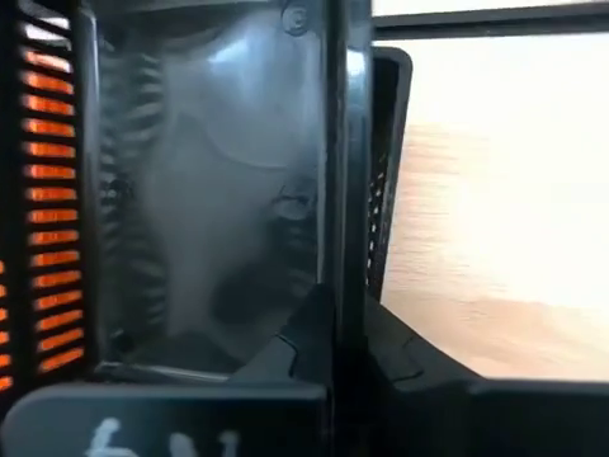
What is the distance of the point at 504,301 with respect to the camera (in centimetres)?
19.4

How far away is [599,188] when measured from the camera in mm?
189

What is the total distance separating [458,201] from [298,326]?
146 millimetres

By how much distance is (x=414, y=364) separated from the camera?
6.4cm

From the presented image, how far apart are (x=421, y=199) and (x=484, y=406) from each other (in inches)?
6.83

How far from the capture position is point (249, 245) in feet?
0.567

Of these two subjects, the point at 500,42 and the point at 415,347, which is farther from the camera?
the point at 500,42

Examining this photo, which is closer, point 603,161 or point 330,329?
point 330,329

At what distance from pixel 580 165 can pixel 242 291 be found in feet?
0.531

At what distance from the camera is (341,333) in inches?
3.04

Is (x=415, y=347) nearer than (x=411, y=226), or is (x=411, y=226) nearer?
(x=415, y=347)

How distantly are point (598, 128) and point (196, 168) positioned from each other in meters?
0.181

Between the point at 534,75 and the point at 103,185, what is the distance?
0.679 feet

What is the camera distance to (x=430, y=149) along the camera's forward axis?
202 mm

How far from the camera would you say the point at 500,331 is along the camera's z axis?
0.194 meters

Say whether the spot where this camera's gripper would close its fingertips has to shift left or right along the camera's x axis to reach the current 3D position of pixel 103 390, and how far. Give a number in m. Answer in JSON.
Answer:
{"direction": "left", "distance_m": 0.023}

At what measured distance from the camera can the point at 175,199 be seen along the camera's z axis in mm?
179

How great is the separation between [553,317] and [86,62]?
24.4cm

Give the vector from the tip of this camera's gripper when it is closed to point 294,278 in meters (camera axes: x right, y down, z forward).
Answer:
(-0.010, 0.002, 0.060)

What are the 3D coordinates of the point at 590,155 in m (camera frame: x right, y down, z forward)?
(0.129, -0.033, 0.190)

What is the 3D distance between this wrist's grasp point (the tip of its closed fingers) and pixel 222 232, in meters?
0.079

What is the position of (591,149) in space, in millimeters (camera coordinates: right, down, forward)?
(130, -36, 190)

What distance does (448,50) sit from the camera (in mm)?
203

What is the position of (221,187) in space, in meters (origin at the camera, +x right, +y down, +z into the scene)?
(-0.036, -0.018, 0.174)

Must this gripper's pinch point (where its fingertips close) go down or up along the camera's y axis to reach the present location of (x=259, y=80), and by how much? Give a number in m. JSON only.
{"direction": "up", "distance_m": 0.080}
